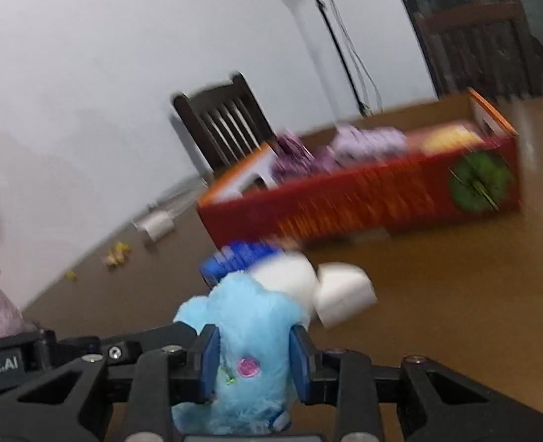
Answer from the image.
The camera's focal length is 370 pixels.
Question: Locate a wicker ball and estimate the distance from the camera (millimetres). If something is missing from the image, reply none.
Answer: none

Question: Locate a dark wooden chair and estimate the distance from the camera (millimetres). If something is missing from the image, reply none.
Answer: [223, 126], 1130mm

